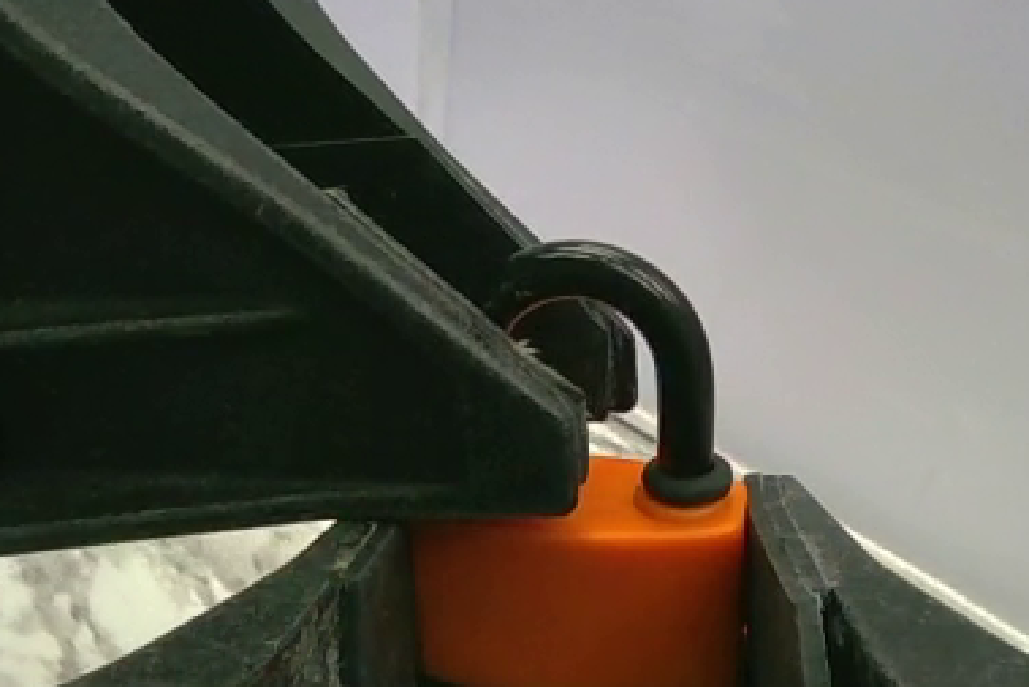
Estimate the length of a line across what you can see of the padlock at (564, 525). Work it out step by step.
Actual span ~ 3.9 cm
Endpoints: (416, 528), (744, 523)
Span in pixels = sqrt((744 - 416)**2 + (528 - 523)**2) = 328 px
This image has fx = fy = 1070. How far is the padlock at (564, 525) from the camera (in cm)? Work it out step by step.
Depth = focal length * actual span / span in pixels = 1070 * 3.9 / 328 = 12.7 cm
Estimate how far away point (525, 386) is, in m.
0.117
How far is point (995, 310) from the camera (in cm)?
65.3
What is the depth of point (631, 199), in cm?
79.0
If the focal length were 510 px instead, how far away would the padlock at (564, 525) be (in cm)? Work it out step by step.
Depth = focal length * actual span / span in pixels = 510 * 3.9 / 328 = 6.1 cm
